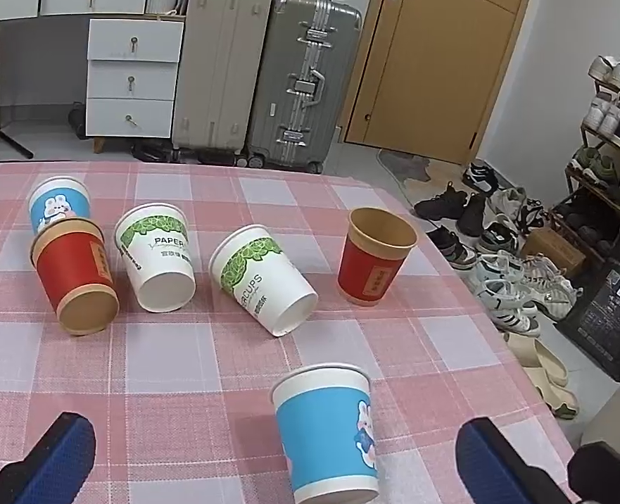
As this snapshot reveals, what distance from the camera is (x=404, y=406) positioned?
352 mm

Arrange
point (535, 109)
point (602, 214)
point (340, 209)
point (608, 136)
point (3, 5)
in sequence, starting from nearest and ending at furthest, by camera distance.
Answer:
point (340, 209)
point (3, 5)
point (608, 136)
point (602, 214)
point (535, 109)

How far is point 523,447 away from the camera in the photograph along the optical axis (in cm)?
33.8

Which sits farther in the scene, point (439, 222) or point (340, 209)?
point (439, 222)

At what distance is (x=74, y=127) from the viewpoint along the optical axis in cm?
172.4

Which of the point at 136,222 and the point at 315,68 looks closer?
the point at 136,222

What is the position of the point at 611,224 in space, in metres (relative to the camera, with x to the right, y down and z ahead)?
(1.301, -0.151, 1.532)

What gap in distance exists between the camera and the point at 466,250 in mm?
1644

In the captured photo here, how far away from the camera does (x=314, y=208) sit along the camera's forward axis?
0.607 metres

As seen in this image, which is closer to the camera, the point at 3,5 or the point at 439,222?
the point at 3,5

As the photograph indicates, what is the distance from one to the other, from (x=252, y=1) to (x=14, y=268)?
4.510 feet

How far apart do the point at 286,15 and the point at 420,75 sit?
1071 millimetres

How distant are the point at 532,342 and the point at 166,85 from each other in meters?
1.522

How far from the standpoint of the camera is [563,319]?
54.17 inches

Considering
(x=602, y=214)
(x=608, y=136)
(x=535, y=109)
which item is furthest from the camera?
(x=535, y=109)

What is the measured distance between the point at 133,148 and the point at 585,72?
7.488ft

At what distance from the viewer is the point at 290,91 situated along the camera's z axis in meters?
1.597

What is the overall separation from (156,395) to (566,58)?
2.585 m

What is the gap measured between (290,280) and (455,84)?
2372 millimetres

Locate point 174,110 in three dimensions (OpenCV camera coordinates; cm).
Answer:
(-51.2, -55.7, 155.5)

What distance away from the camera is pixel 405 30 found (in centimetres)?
206.2

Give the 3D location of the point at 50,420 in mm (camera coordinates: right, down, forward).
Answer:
(-185, 118, 251)

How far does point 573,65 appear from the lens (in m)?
1.905
